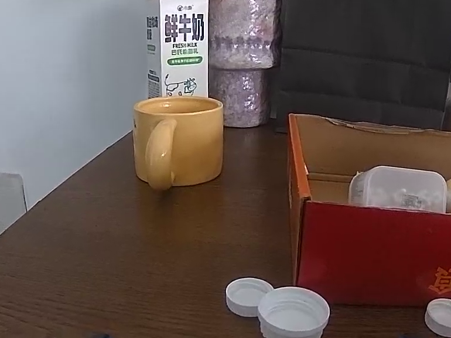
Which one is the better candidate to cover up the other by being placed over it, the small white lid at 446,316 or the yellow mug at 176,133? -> the yellow mug
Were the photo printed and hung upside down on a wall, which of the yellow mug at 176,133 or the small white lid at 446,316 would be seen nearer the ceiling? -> the small white lid
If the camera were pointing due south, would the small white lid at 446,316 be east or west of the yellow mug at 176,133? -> west
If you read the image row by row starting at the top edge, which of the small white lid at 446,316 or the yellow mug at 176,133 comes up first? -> the yellow mug
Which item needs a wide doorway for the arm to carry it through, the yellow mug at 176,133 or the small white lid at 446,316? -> the yellow mug
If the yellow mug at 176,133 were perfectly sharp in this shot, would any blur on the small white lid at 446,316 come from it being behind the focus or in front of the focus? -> in front of the focus
